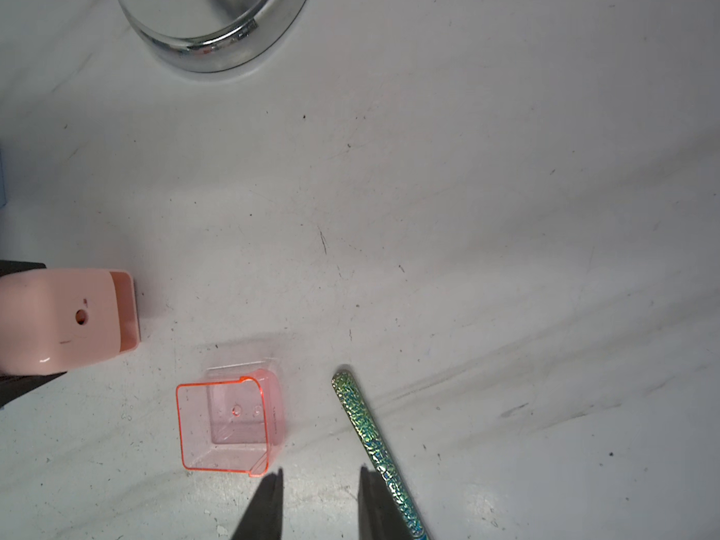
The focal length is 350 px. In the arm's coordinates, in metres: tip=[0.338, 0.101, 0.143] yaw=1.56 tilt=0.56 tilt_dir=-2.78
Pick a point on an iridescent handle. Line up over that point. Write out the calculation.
Iridescent handle: at (343, 381)
Where the gripper would land: (367, 391)
Offset right in the image ≈ -0.015 m
Offset up in the image ≈ 0.006 m
Image right, in the arm's axes = (cos(yaw), sin(yaw)) = (cos(1.56), sin(1.56)) = (0.011, 1.000)
Image up, in the arm's axes = (-sin(yaw), cos(yaw)) = (-1.000, 0.011)
Move = offset right · image right + offset up · image up = -0.015 · (0.011, 1.000) + 0.006 · (-1.000, 0.011) = (-0.006, -0.015) m
Goal = tip + move = (0.338, 0.101) + (-0.006, -0.015) = (0.332, 0.086) m
Length of the move = √((-0.006)² + (-0.015)²) = 0.016 m
Already lined up (within 0.02 m)? 0.016 < 0.02, so yes
